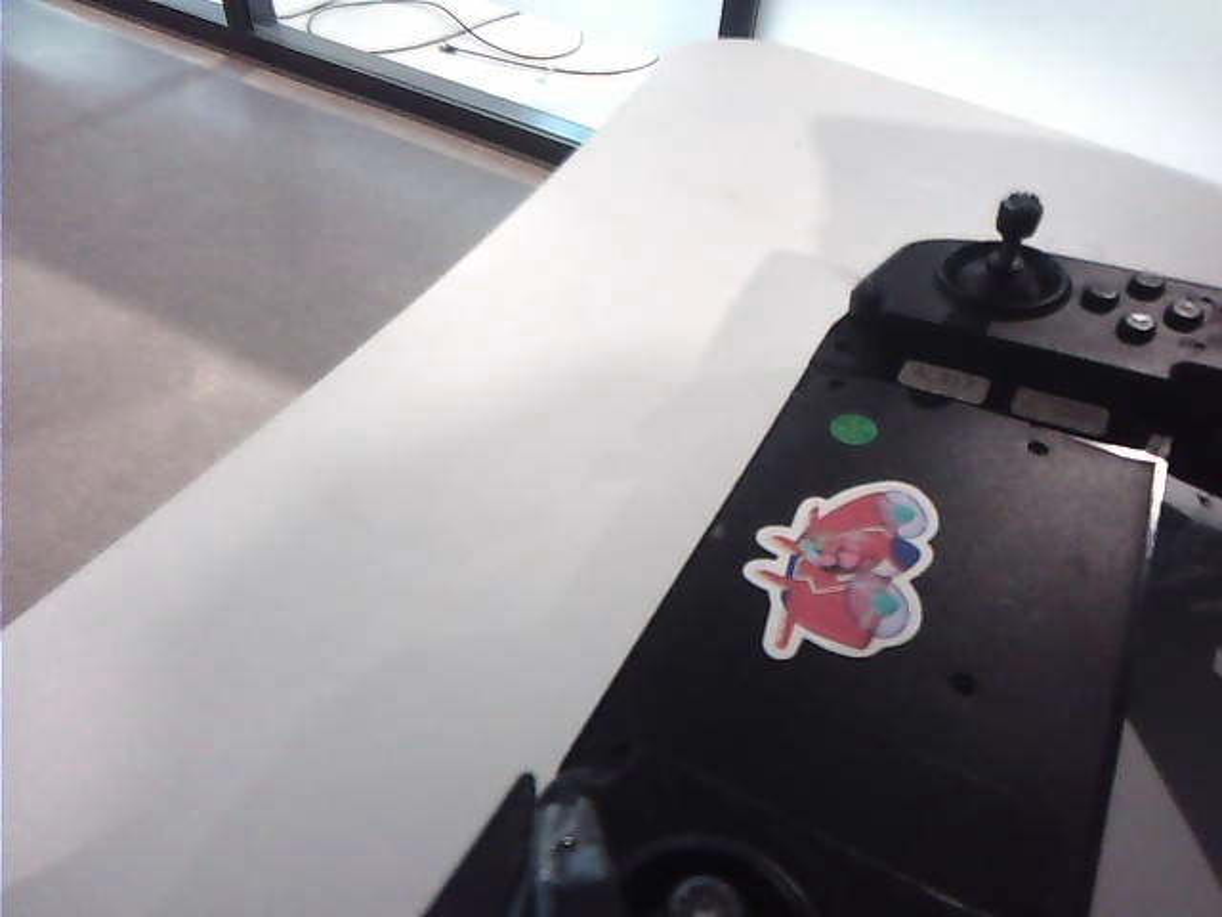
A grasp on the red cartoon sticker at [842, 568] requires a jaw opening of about 3.3 cm.
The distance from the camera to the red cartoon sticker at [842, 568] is 16.4 cm.
